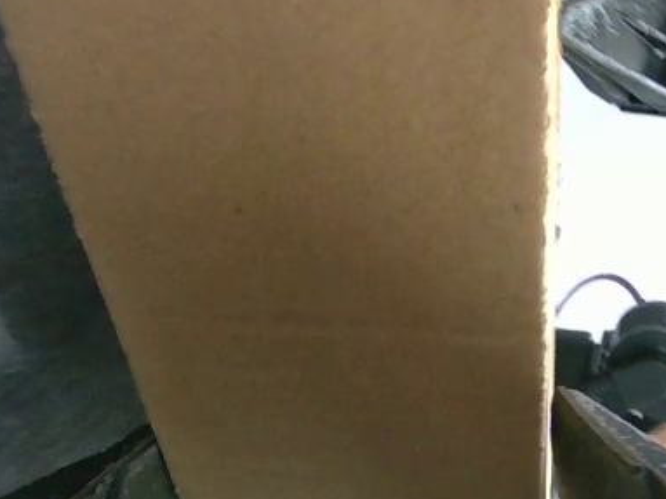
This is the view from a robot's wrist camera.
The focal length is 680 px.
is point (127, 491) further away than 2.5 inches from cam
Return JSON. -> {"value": true}
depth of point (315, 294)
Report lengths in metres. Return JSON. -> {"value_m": 0.089}
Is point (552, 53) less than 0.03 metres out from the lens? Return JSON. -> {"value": false}
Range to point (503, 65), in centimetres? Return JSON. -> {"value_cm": 7.0}
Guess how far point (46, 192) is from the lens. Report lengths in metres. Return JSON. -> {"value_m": 0.141}
